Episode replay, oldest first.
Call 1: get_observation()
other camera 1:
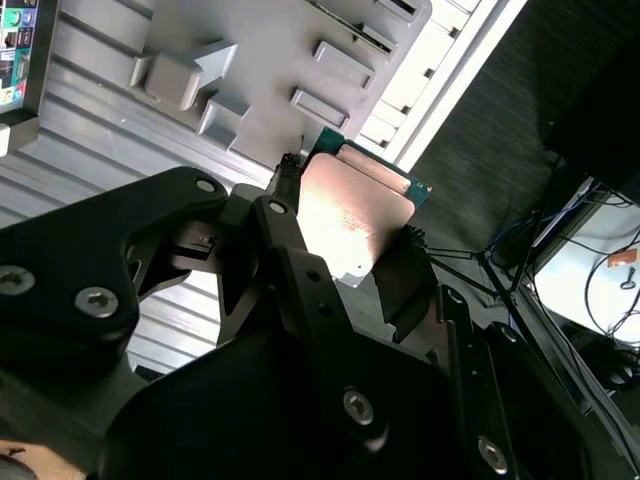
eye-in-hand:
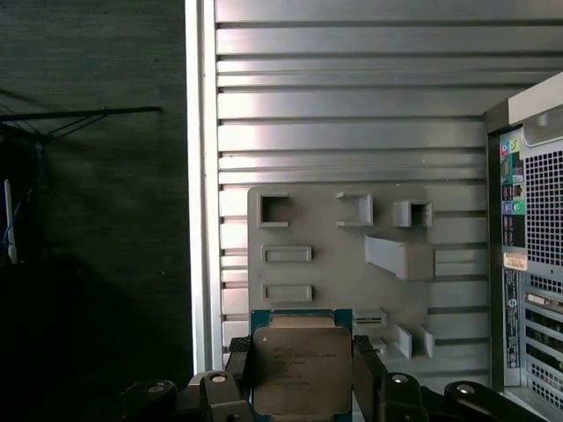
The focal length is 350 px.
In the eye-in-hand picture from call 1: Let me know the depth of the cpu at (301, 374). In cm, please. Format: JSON {"result_cm": 14.8}
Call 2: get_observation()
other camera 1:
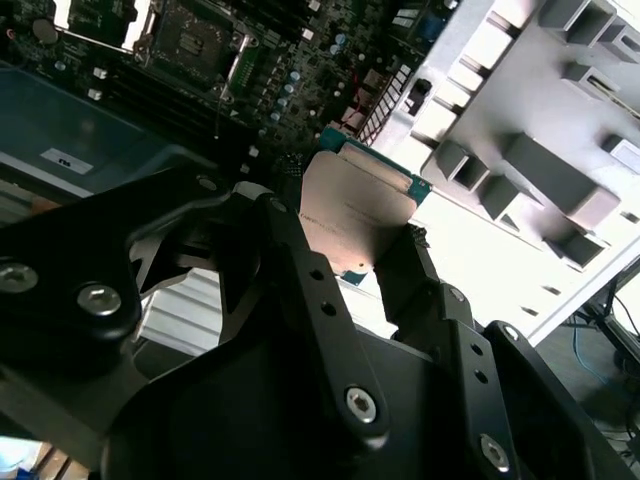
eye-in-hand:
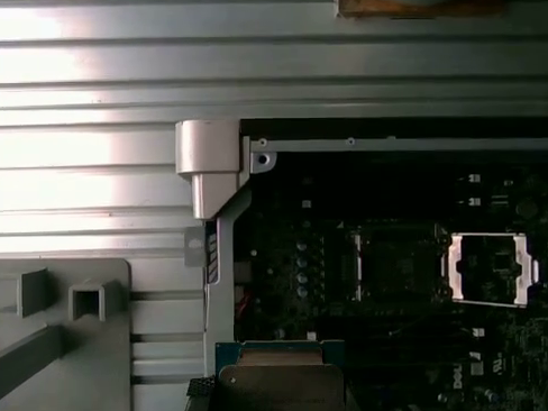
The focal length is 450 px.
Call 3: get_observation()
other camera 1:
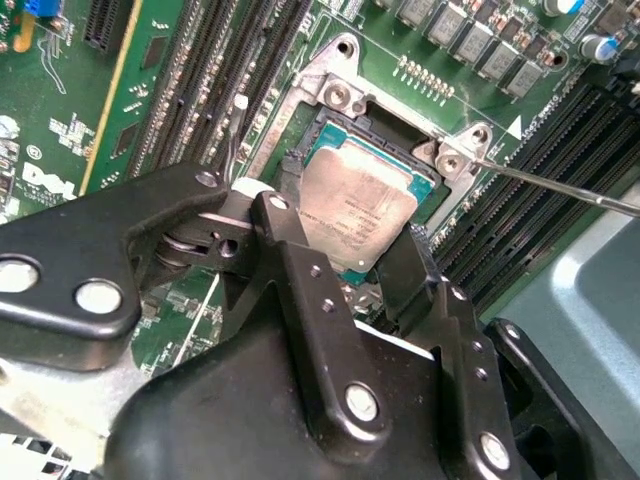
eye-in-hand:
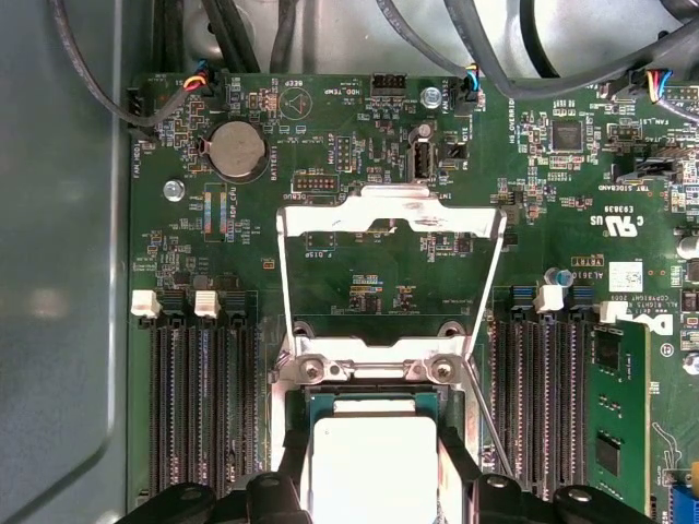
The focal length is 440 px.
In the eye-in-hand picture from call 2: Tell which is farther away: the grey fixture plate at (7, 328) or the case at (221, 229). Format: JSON {"result": "grey fixture plate"}
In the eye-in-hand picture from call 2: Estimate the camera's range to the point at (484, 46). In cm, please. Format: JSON {"result_cm": 44.2}
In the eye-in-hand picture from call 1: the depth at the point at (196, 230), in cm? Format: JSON {"result_cm": 42.4}
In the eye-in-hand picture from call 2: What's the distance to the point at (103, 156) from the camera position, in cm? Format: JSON {"result_cm": 41.3}
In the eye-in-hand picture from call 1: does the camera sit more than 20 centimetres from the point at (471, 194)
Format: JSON {"result": true}
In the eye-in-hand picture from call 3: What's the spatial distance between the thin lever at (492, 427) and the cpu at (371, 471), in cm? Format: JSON {"result_cm": 4.7}
